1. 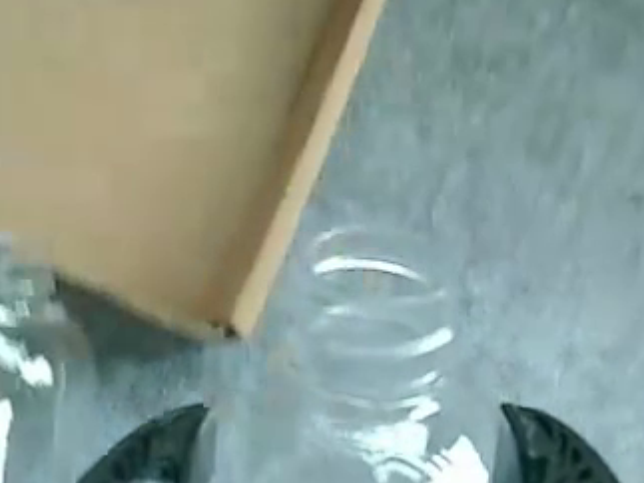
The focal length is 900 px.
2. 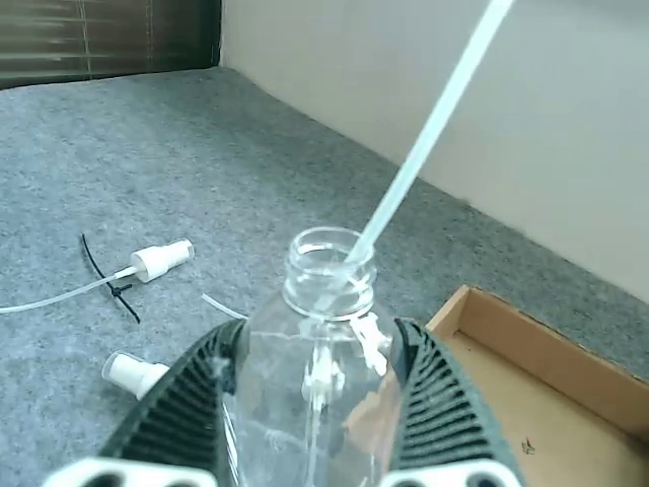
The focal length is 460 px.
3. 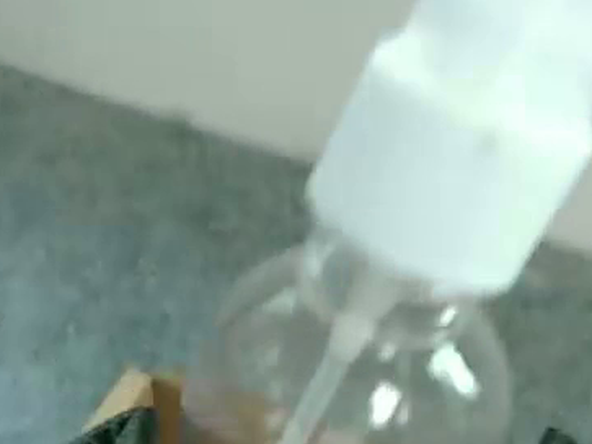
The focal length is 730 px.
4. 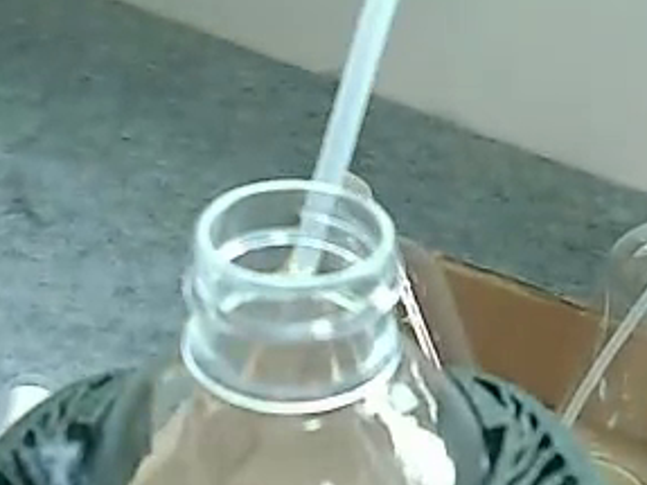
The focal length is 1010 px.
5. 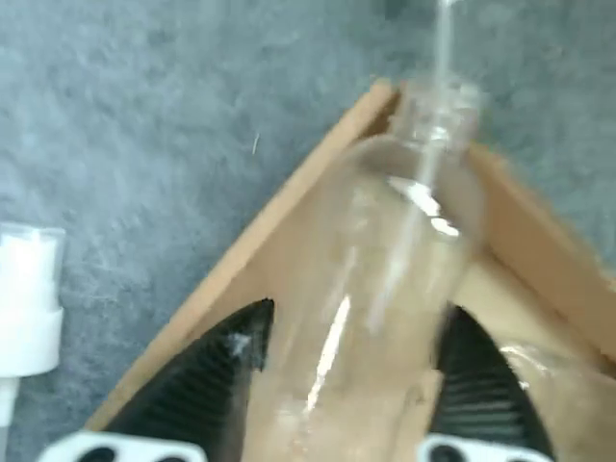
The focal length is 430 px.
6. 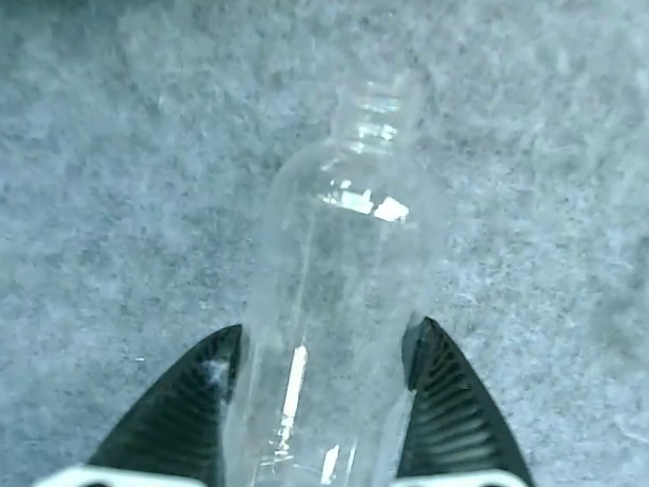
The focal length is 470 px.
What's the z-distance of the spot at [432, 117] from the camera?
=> 0.129 meters
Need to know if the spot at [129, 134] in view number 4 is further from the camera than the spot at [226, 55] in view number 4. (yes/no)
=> no
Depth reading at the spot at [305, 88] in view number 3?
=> 0.312 meters
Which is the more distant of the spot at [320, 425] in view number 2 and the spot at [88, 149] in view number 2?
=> the spot at [88, 149] in view number 2
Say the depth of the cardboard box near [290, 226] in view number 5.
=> 0.131 meters
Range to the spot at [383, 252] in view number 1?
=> 0.268 meters
